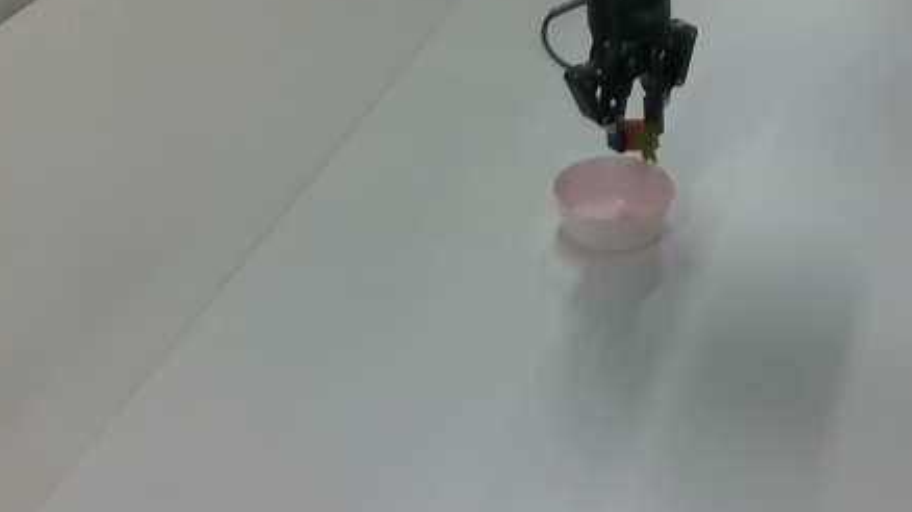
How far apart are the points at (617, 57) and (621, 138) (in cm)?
8.7
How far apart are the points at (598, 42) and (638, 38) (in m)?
0.037
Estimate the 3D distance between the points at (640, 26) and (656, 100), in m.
0.114
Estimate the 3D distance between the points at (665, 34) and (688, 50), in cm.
3.7
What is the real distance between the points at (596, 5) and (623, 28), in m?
0.031
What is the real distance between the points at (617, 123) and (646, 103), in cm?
4.8
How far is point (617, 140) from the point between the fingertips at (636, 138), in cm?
3.1
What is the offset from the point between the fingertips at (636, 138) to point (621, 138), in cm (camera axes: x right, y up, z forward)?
-1.8, -0.3, -2.7
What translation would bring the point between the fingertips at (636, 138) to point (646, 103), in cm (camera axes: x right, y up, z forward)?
0.9, 3.3, -0.5
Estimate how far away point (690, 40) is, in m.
1.172
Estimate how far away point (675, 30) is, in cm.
116.7
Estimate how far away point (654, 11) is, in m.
1.095
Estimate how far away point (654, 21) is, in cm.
110.0
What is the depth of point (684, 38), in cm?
116.9
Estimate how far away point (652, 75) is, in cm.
117.0
